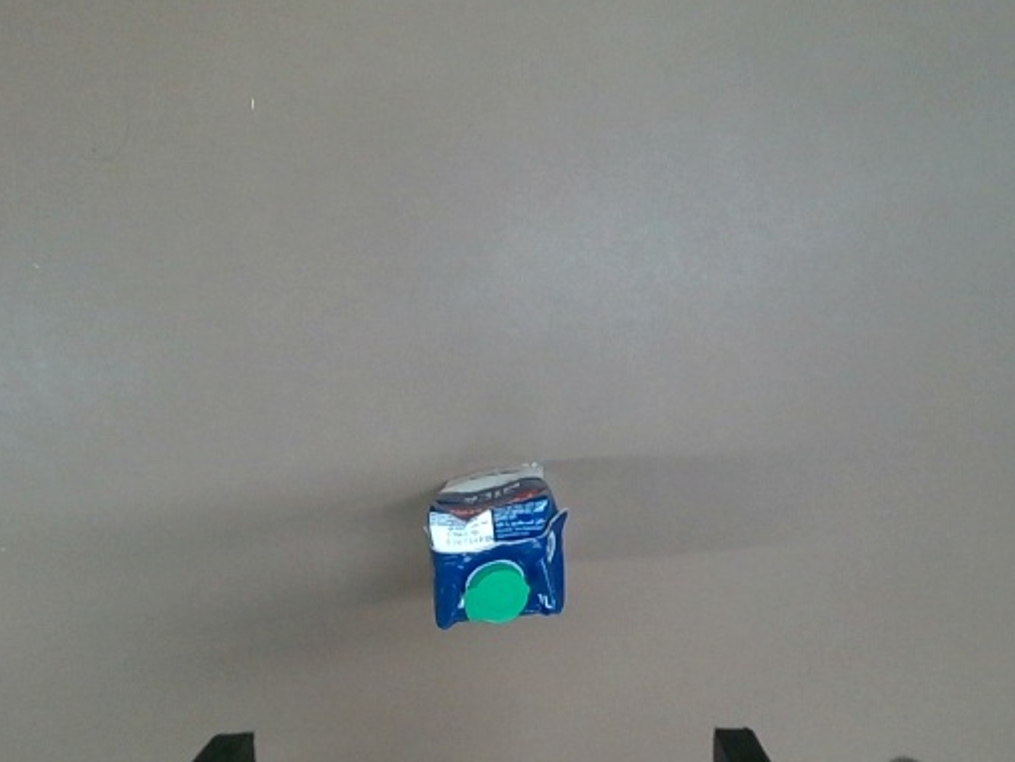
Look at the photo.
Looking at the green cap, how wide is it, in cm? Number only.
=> 3.3
